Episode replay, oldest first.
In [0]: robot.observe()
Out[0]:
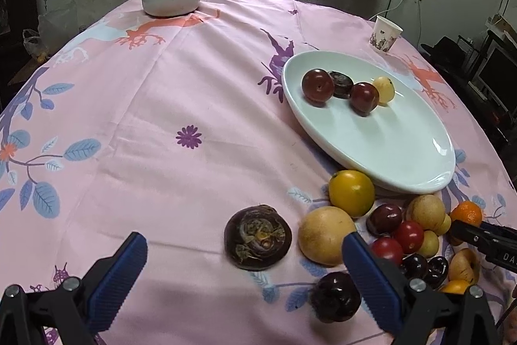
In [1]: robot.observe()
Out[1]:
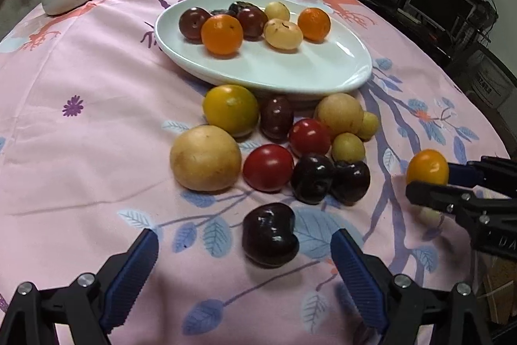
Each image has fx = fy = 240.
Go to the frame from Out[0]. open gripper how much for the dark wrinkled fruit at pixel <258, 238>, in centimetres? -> 4.7 cm.
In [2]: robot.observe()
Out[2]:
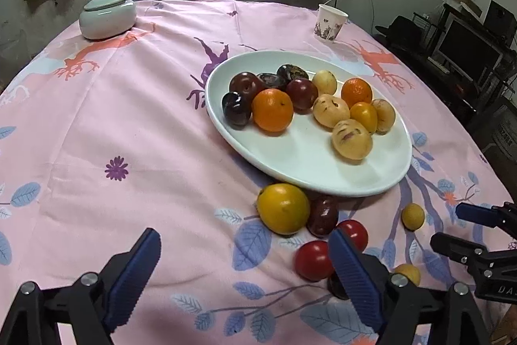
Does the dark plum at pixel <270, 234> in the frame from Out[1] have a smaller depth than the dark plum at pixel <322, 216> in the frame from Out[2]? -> Yes.
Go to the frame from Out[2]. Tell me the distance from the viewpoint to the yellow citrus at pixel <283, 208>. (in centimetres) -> 17.1 cm.
